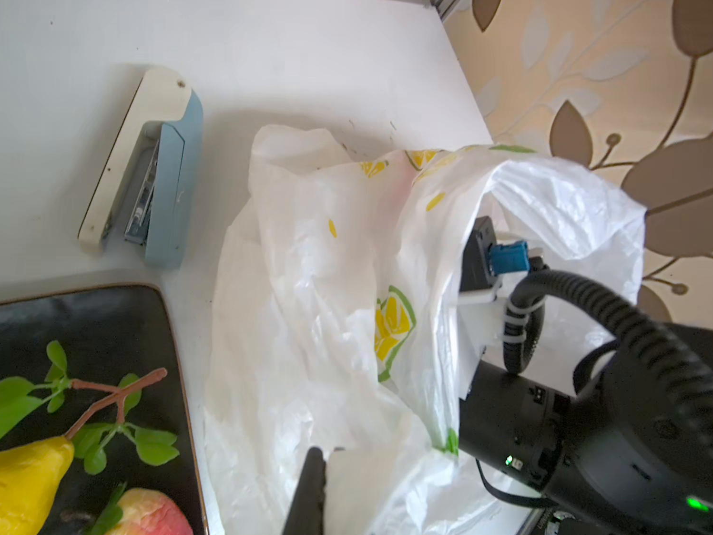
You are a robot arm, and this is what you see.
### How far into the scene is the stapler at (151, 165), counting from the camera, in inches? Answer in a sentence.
The stapler at (151, 165) sits 9.8 inches from the camera.

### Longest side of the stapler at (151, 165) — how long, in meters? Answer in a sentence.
The true length of the stapler at (151, 165), not its pixel size, is 0.138 meters.

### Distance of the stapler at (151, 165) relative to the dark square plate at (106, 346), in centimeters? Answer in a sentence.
The estimated distance from the stapler at (151, 165) to the dark square plate at (106, 346) is 13.1 centimeters.

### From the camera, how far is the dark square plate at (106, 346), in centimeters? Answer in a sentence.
In camera coordinates, the dark square plate at (106, 346) has a depth of 22.2 centimeters.

